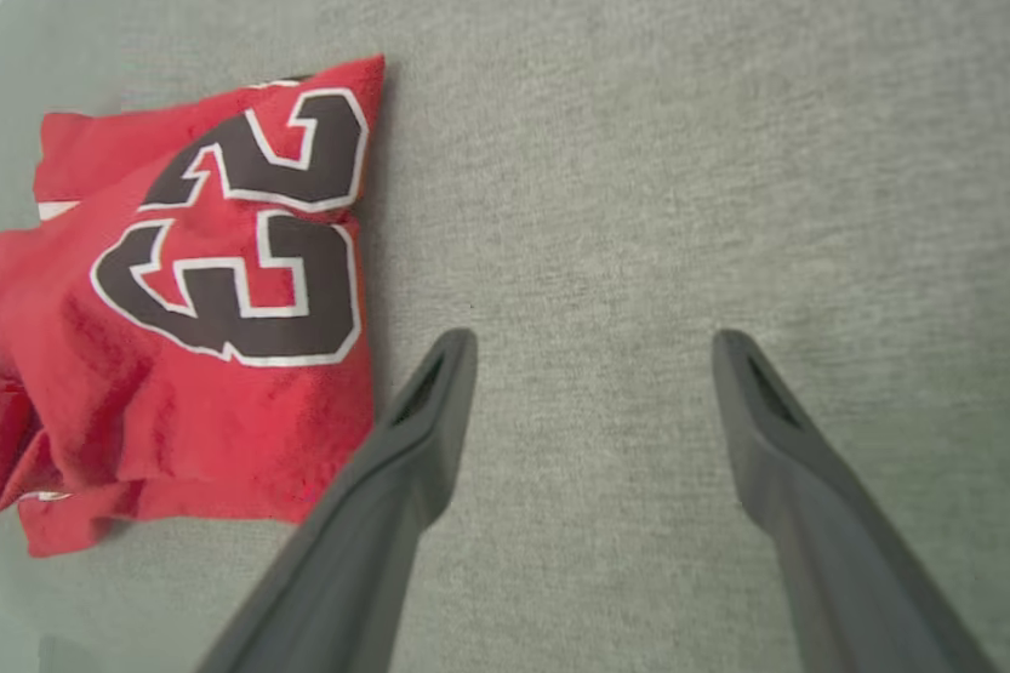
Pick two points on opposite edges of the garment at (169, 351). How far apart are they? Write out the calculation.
Real size ≈ 16.2 cm
Opposite edges: (137, 113), (192, 516)
Size in the image = sqrt((192 - 137)^2 + (516 - 113)^2) = 407 px
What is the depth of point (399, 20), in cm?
19.2
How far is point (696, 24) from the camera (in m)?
0.145
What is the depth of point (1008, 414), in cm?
11.1
